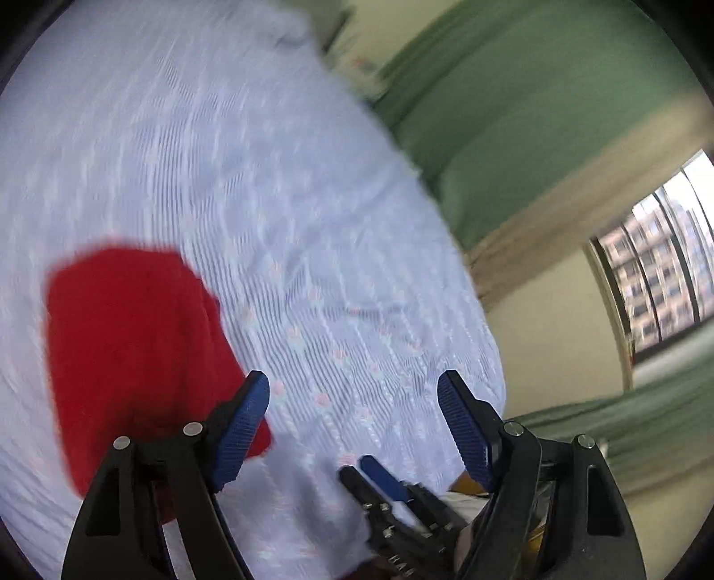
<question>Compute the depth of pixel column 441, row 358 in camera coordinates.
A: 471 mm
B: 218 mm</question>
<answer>A</answer>
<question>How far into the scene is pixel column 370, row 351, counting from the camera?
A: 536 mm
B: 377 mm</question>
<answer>B</answer>
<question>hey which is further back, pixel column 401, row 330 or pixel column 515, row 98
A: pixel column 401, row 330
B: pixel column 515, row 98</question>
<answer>B</answer>
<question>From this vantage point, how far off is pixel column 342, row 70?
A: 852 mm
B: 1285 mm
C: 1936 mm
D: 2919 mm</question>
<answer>B</answer>
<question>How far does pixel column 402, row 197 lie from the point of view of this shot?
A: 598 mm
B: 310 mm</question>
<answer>A</answer>
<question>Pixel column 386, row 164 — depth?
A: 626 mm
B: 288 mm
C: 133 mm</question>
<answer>A</answer>
